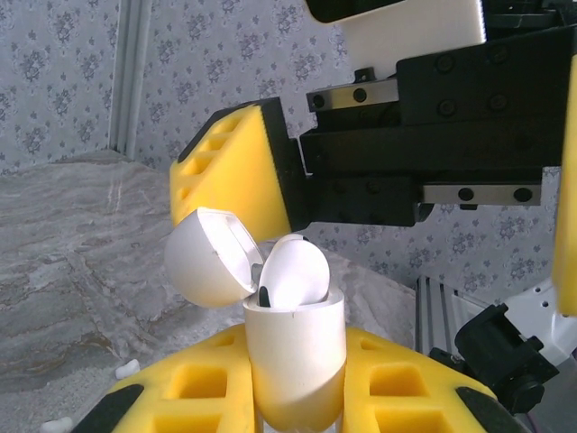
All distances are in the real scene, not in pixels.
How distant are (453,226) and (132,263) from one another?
0.57 meters

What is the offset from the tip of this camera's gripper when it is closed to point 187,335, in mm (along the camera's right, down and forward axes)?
(-120, 105, 324)

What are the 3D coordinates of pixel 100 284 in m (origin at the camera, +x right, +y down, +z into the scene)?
(-0.233, 0.085, 0.440)

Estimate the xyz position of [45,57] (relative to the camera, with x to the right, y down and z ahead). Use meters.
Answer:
(-0.408, -0.269, 0.591)

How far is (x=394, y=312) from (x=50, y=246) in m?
0.52

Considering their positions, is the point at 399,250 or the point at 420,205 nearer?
the point at 420,205

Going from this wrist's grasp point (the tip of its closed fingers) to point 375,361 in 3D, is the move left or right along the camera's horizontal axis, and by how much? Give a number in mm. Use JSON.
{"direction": "right", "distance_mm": 17}

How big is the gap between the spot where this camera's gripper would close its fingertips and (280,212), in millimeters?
61

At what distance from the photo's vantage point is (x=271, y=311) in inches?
2.63

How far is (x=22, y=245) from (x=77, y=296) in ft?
0.39

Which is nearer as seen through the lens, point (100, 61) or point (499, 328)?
point (499, 328)

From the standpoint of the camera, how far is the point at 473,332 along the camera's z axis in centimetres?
36.6

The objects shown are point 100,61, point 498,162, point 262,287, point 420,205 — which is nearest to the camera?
point 262,287

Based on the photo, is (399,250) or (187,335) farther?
(399,250)

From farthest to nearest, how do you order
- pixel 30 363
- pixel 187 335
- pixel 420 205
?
pixel 187 335, pixel 30 363, pixel 420 205

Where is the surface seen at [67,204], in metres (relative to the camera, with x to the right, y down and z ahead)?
(-0.350, -0.020, 0.559)

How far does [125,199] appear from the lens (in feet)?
2.05

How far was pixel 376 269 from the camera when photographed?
0.76 m

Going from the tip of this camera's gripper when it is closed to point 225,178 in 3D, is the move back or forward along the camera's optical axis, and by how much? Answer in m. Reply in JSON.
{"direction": "forward", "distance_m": 0.033}

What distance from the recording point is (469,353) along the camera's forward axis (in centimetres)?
36.4

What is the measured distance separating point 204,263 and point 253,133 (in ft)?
0.21

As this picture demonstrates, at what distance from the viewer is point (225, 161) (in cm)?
12.5

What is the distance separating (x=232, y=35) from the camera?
0.69m

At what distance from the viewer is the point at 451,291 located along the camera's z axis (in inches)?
27.89

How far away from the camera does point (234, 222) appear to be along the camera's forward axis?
92mm

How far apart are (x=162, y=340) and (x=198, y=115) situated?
0.52 m

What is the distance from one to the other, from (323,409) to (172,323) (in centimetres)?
40.3
